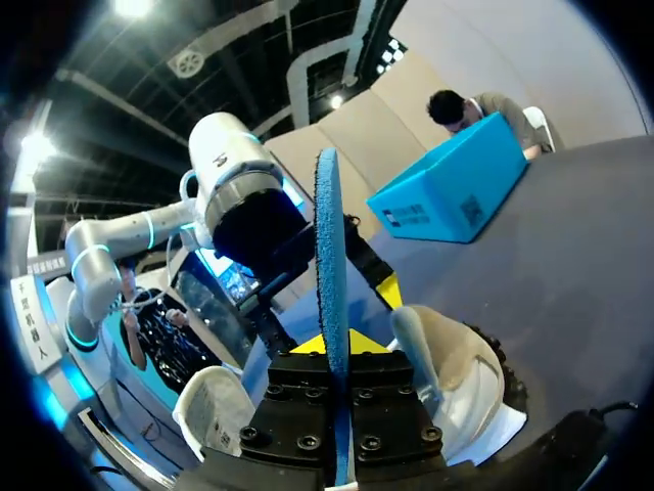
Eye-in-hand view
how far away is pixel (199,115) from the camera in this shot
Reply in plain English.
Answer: About 3.11 m from the camera.
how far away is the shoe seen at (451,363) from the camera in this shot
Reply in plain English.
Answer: About 0.08 m from the camera.
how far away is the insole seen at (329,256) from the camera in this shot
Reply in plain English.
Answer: About 0.07 m from the camera.
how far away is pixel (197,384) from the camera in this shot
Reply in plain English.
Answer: About 0.08 m from the camera.
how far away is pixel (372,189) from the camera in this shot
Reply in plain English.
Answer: About 2.24 m from the camera.
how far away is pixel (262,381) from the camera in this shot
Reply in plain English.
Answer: About 0.42 m from the camera.
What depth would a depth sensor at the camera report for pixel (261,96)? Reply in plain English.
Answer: Its depth is about 3.72 m.
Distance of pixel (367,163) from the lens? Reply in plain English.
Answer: That's 2.19 m.
